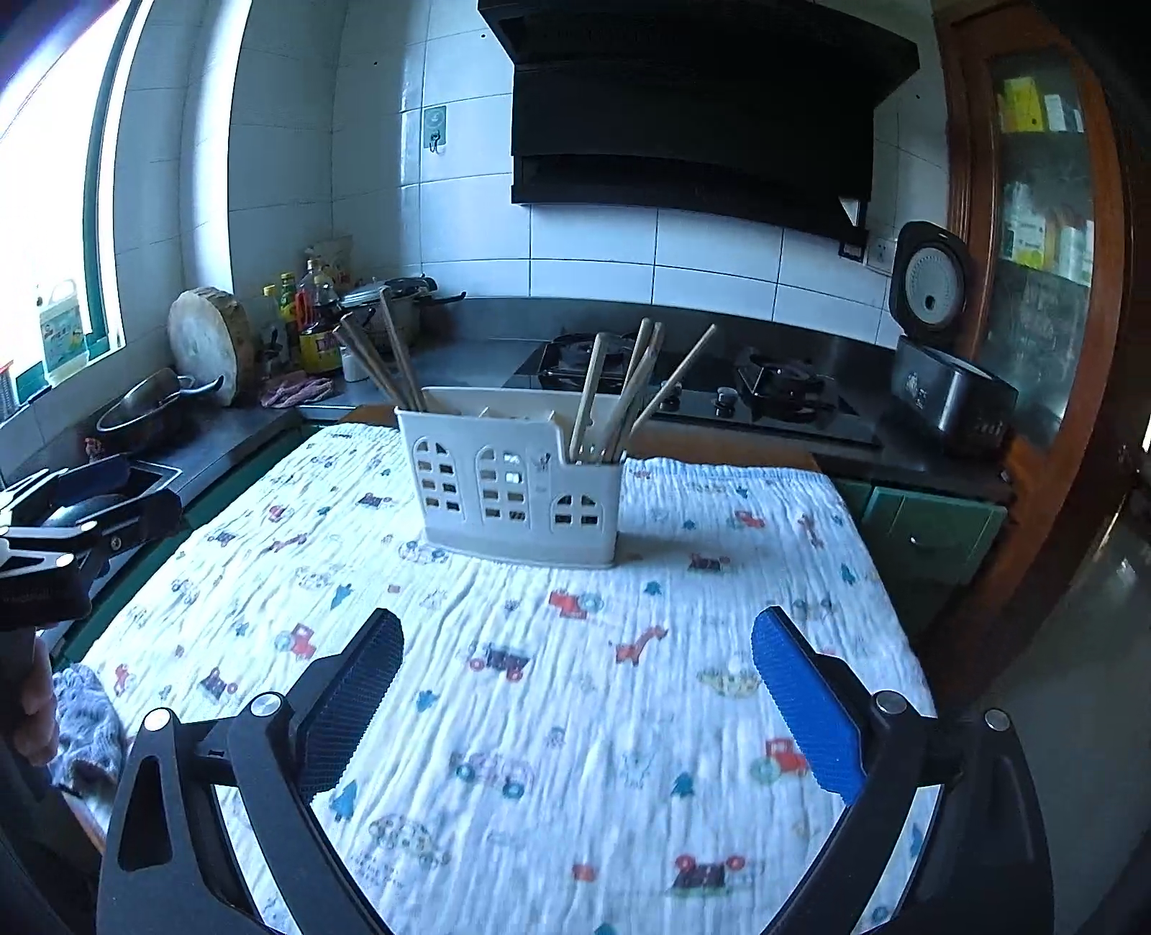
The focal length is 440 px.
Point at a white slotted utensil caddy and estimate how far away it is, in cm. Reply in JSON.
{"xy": [497, 485], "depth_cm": 36.6}
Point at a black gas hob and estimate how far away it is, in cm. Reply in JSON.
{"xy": [753, 394], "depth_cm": 85.2}
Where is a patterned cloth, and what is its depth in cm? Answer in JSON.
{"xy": [597, 764], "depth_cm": 24.1}
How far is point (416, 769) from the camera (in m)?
0.229
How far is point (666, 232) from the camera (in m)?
0.978
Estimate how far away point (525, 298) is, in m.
1.113
